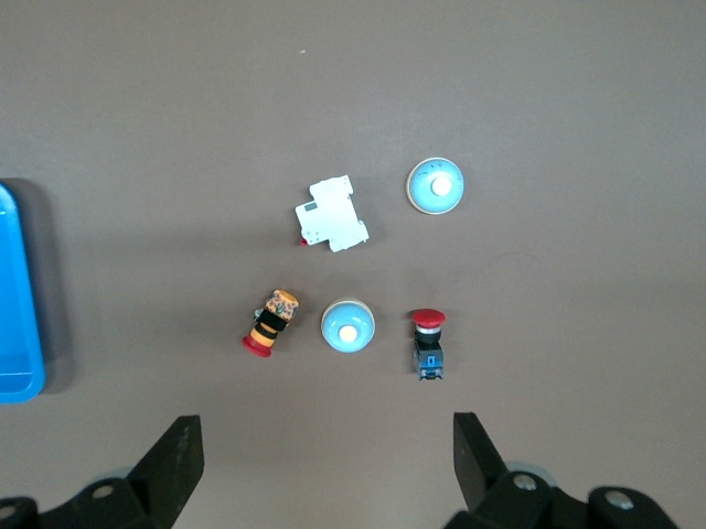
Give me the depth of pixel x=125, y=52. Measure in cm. Pixel x=125, y=52 sits 46.0 cm from the camera.
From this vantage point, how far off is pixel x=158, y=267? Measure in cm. The range from the camera to pixel x=158, y=267 is 50.5 cm.
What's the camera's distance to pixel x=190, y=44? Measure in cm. The z-distance from the camera to pixel x=190, y=44 is 46.0 cm.
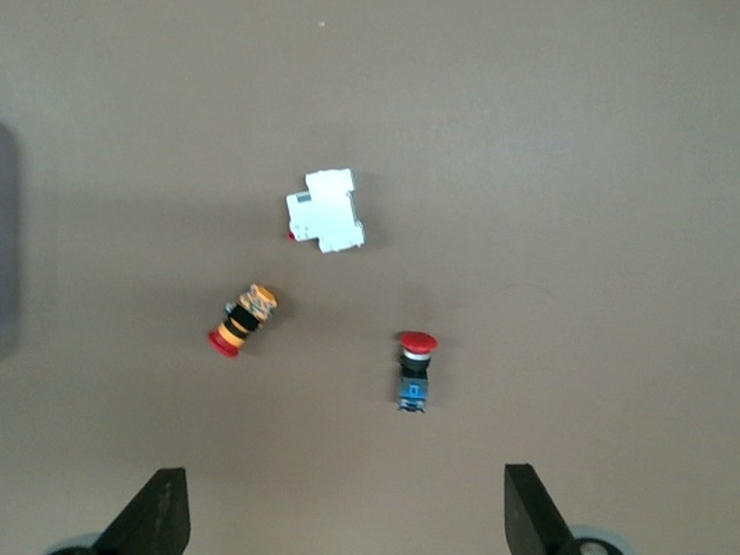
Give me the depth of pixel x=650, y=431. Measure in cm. Pixel x=650, y=431 sits 58.8 cm from the camera.
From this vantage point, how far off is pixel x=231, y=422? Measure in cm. The range from the camera to pixel x=231, y=422 is 60.7 cm.
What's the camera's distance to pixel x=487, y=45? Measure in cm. The z-distance from the camera to pixel x=487, y=45 is 52.0 cm.
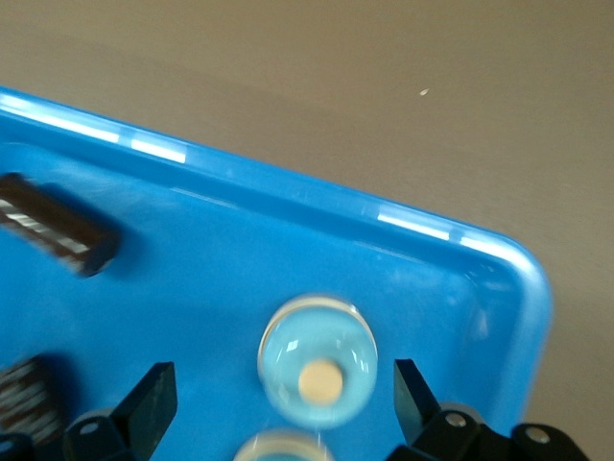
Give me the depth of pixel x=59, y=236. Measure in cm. Pixel x=59, y=236 sits 18.8 cm from the camera.
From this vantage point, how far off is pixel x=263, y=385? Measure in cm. The range from the camera to pixel x=263, y=385 is 21.6 cm.
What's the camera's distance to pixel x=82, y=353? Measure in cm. The z-distance from the camera to pixel x=82, y=353 is 21.5 cm.
